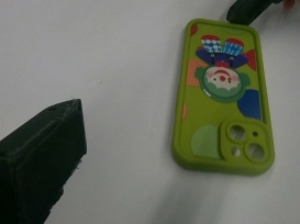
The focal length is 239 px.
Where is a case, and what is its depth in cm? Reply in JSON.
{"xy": [222, 97], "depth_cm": 19.3}
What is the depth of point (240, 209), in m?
0.161
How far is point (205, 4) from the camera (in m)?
0.275
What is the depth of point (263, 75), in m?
0.211
